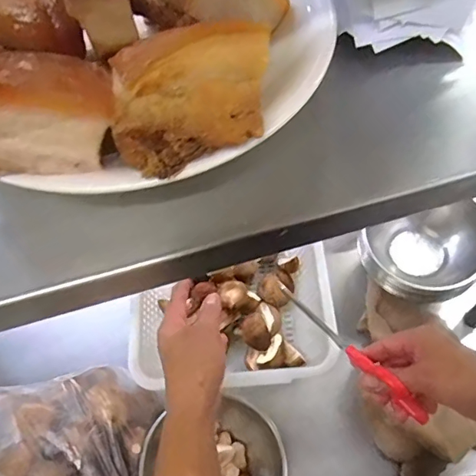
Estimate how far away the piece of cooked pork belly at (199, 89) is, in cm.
22.5
